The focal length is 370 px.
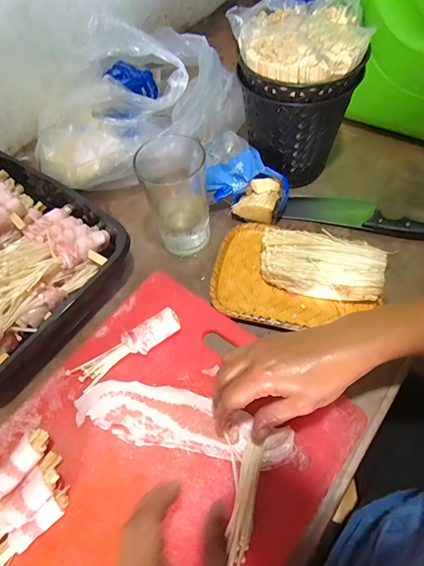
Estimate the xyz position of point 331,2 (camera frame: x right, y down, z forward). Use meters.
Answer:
(0.124, -0.291, 0.394)

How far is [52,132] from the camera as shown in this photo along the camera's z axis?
0.45 m

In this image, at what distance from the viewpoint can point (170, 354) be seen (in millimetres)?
393

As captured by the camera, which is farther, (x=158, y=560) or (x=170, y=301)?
(x=170, y=301)

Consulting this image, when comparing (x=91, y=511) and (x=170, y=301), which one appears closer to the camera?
(x=91, y=511)

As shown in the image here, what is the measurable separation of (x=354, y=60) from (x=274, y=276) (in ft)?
0.73

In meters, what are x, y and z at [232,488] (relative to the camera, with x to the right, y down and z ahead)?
(0.018, 0.178, 0.322)

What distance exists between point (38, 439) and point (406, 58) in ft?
1.86

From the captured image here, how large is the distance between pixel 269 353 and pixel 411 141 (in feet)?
1.39

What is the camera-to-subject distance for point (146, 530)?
238 mm

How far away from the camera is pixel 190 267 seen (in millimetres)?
463

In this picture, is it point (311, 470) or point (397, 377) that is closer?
point (311, 470)

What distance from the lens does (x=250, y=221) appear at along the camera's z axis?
467 mm

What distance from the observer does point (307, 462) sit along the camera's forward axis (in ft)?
1.08

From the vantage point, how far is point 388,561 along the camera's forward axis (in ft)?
0.94

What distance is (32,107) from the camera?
1.863 ft

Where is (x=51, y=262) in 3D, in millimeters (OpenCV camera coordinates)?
(-173, -22, 402)

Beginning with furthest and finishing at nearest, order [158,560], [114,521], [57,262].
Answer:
[57,262] > [114,521] > [158,560]

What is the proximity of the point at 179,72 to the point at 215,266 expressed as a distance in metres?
0.26

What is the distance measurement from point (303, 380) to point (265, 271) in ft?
0.53

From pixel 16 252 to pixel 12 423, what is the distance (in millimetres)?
177

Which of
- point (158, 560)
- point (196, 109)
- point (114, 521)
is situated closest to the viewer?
point (158, 560)

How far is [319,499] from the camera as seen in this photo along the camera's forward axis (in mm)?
318
